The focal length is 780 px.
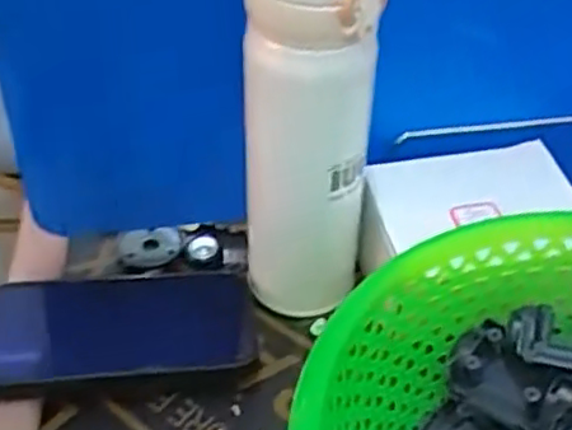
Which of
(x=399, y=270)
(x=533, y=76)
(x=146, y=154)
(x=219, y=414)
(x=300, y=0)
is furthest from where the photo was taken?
(x=533, y=76)

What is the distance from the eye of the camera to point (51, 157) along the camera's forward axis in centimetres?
46.4

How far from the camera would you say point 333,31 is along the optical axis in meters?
0.339

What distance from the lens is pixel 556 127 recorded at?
0.488 m

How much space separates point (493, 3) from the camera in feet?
1.550

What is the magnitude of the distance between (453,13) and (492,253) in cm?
16.4

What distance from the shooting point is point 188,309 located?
454 mm

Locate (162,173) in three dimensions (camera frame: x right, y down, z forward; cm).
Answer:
(-7.5, -2.5, 47.3)

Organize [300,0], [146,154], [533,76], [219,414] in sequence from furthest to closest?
[533,76] > [146,154] > [219,414] > [300,0]

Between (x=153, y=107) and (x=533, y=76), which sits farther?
(x=533, y=76)

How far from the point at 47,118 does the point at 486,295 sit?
25.3cm

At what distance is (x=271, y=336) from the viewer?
1.498 ft

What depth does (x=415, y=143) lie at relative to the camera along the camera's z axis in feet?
1.548

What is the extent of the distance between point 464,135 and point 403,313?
153mm

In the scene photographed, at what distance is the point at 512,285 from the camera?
1.291 feet

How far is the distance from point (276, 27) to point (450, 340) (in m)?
0.176

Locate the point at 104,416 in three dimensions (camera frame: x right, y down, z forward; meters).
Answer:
(-0.095, 0.106, 0.413)

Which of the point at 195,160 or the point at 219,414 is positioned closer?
the point at 219,414

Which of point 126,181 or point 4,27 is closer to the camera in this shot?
point 4,27

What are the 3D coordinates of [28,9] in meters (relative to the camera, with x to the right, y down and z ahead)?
(-0.111, -0.089, 0.340)

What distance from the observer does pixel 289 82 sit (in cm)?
36.9

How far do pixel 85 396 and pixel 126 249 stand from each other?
0.109 metres

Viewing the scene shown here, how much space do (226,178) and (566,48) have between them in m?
0.246
